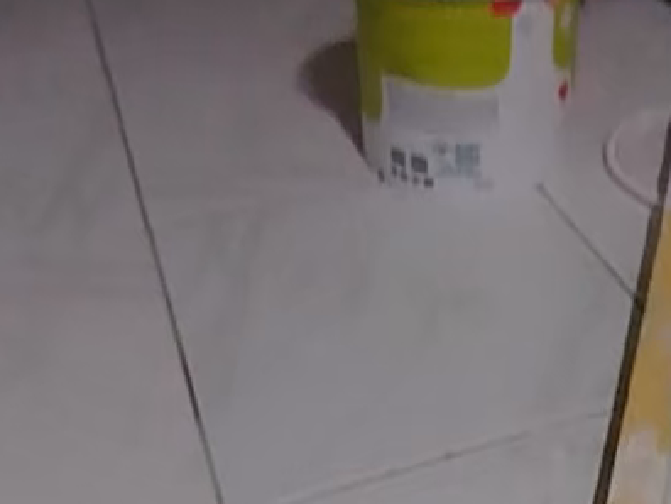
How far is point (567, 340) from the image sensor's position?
29.07 inches

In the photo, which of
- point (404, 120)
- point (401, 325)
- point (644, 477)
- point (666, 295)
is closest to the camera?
point (644, 477)

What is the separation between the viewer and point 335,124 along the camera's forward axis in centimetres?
97.2

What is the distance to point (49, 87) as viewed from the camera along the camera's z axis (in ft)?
3.696

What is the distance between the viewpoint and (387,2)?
0.775 meters

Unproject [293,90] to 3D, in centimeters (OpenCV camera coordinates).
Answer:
(-4.3, -16.5, 108.9)

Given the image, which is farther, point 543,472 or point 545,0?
point 545,0

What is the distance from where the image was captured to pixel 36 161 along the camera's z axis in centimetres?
96.0

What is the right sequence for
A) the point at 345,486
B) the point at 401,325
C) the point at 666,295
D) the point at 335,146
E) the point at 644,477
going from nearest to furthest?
the point at 644,477 → the point at 345,486 → the point at 666,295 → the point at 401,325 → the point at 335,146

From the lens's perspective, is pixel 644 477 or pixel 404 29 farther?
pixel 404 29

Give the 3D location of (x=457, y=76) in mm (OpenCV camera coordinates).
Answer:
(97, -140, 835)

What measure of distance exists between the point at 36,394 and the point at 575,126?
0.478 meters

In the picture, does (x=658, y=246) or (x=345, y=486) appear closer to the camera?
(x=345, y=486)

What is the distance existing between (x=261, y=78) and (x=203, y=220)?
0.354m

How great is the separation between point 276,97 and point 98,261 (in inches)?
14.83

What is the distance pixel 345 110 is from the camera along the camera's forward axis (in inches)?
38.72

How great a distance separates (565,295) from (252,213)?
26.1 centimetres

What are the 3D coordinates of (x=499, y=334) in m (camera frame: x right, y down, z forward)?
(0.116, 0.058, 0.748)

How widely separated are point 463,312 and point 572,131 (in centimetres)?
23.8

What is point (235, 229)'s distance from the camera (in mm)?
839

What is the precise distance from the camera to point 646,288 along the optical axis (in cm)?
72.4

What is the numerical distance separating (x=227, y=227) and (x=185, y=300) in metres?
0.065

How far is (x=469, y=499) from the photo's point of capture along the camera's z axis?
1.971ft
